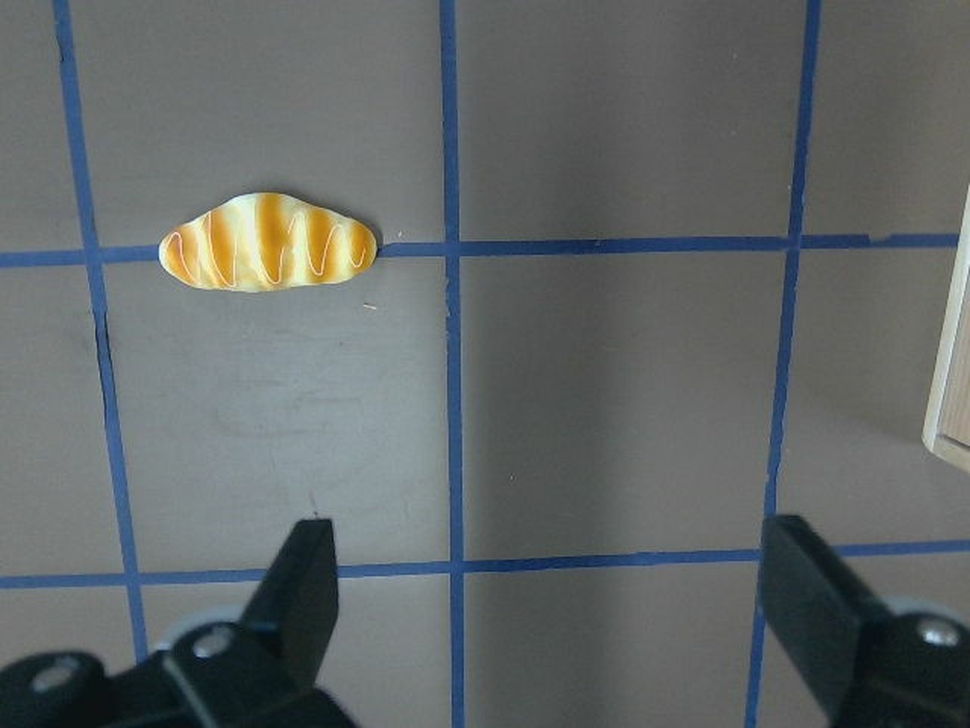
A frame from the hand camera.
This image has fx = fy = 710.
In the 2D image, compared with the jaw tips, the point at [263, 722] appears lower.
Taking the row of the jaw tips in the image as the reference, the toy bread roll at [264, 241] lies above it.
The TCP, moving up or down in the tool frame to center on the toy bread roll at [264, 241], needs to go 5.3cm up.
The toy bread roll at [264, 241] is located 34.1cm from the end effector's fingertips.
